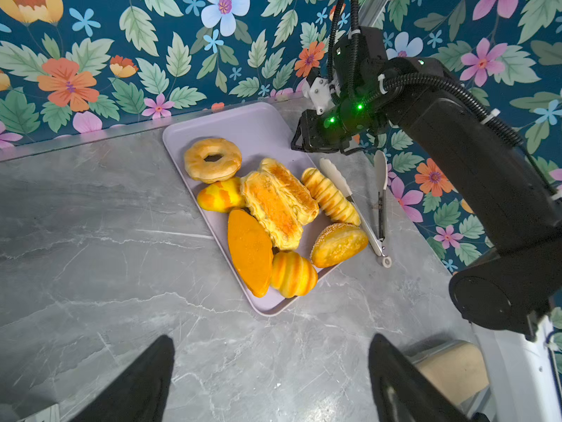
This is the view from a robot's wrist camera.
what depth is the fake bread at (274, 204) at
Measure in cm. 39.5cm
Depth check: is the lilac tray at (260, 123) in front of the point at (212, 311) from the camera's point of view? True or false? false
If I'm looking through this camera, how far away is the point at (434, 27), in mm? 478mm
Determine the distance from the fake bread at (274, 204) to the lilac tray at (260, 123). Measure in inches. 9.3in
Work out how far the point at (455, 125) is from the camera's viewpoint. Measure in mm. 250mm
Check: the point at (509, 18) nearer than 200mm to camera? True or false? false
